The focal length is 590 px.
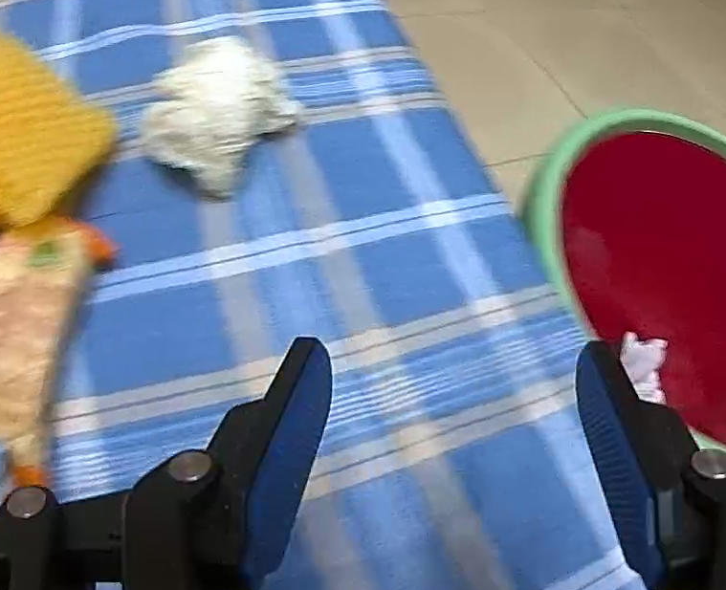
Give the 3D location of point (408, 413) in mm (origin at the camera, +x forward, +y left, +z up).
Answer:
(190, -14, -39)

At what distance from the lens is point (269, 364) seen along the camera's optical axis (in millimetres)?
194

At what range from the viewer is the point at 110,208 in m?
0.218

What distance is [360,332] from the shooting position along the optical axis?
0.204 metres

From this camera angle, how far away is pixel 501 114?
1123 mm

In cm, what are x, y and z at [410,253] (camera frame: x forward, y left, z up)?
(22.2, -1.8, 1.6)

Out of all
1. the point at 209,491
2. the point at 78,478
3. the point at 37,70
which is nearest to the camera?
the point at 209,491

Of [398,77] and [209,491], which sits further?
[398,77]

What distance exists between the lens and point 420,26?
4.135 feet

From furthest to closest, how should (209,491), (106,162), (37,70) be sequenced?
(106,162) → (37,70) → (209,491)

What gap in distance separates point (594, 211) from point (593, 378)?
0.886ft

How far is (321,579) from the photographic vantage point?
0.523ft

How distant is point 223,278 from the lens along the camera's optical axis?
20.8 cm

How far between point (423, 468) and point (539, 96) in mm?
1161

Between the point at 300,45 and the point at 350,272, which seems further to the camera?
the point at 300,45

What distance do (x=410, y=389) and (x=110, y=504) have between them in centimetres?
12.5

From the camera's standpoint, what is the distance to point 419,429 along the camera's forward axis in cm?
18.7

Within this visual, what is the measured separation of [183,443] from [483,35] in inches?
52.09

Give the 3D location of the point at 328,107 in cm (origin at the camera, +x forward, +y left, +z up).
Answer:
(26.0, 1.7, 8.5)

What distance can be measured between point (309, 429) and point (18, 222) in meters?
0.129

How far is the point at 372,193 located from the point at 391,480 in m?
0.114

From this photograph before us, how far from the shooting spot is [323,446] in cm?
18.2

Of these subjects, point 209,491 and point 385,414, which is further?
point 385,414
